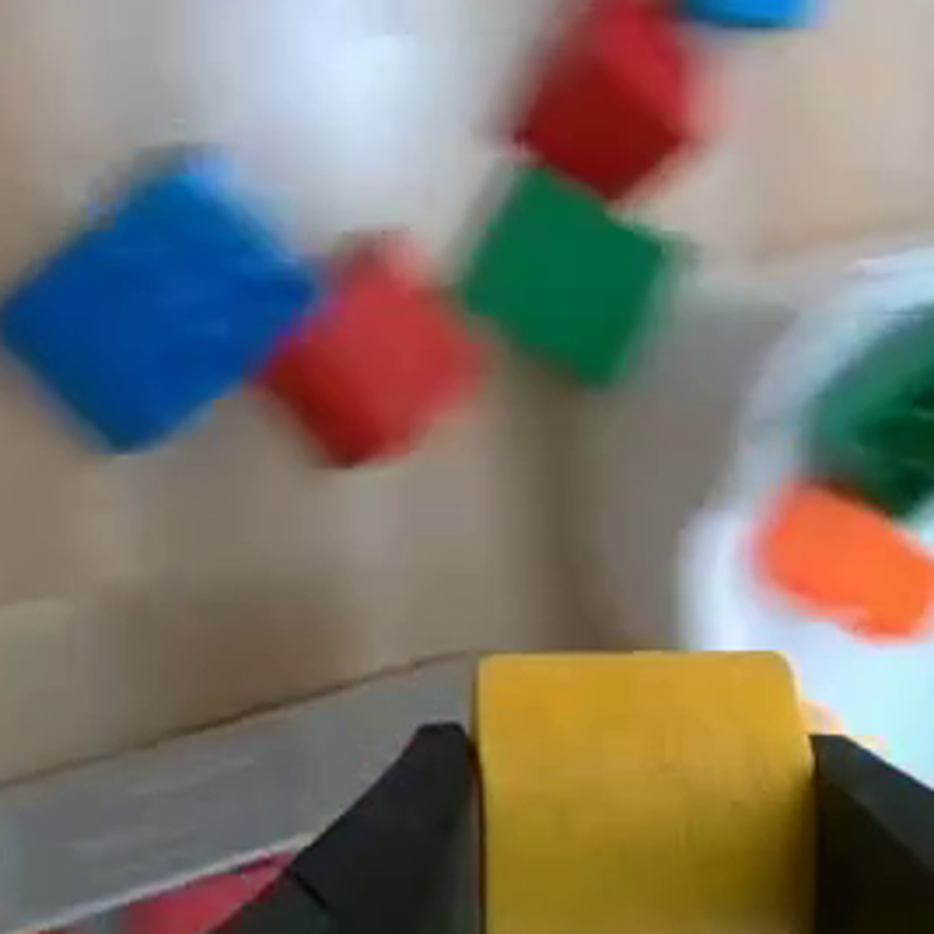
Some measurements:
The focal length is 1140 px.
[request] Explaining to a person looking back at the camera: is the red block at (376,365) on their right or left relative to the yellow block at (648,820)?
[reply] Right
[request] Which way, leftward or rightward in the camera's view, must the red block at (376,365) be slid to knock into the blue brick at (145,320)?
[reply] Leftward
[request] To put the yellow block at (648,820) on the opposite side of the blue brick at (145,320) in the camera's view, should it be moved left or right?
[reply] Left
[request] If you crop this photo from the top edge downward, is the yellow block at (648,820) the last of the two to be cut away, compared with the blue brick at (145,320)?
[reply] Yes
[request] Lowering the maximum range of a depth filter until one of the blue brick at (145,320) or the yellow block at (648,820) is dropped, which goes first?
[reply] The blue brick
